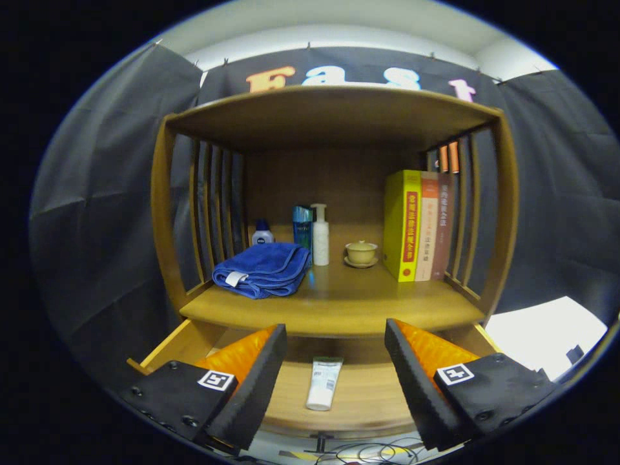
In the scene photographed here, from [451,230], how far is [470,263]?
11.1cm

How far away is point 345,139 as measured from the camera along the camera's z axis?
1.608 ft

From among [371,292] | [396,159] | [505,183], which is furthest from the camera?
[396,159]

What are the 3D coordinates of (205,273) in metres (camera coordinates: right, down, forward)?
(-0.236, 0.100, 0.423)

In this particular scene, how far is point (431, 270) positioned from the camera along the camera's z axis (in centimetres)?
42.8

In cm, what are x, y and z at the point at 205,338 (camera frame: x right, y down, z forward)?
(-22.0, 23.7, 33.8)

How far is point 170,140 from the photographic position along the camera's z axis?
28.4 centimetres

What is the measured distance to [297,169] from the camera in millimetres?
605

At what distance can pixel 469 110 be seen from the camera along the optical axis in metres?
0.21

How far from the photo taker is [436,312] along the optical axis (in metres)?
0.29

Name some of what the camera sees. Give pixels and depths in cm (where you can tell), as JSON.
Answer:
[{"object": "top shelf board", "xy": [335, 116], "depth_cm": 34.4}, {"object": "saucer", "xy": [361, 266], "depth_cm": 54.2}, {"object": "wooden drawer", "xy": [361, 403]}, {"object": "small blue-capped bottle", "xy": [262, 234], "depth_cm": 60.7}, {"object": "white tube", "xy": [324, 382], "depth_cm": 25.3}, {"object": "white pump bottle", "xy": [321, 236], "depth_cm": 57.8}]

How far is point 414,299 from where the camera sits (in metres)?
0.34

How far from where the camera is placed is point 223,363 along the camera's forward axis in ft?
0.28

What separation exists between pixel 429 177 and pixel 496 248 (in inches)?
9.25

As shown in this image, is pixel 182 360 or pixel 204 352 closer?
pixel 182 360

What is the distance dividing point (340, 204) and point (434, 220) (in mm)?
278

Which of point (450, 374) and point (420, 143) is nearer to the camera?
point (450, 374)

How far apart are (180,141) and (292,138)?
75.6cm
